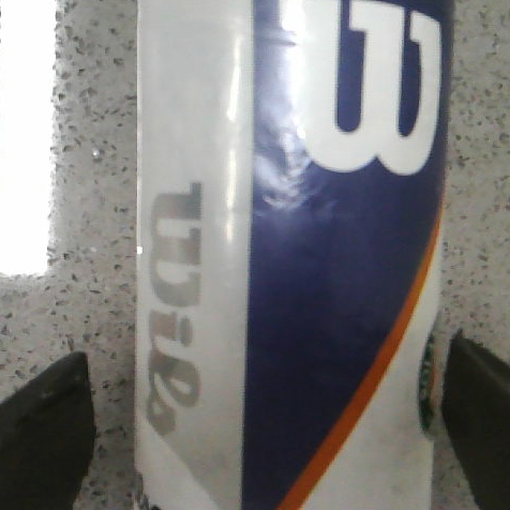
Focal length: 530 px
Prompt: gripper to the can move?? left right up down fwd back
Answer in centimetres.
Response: 0.3 cm to the right, 3.8 cm up, 1.2 cm back

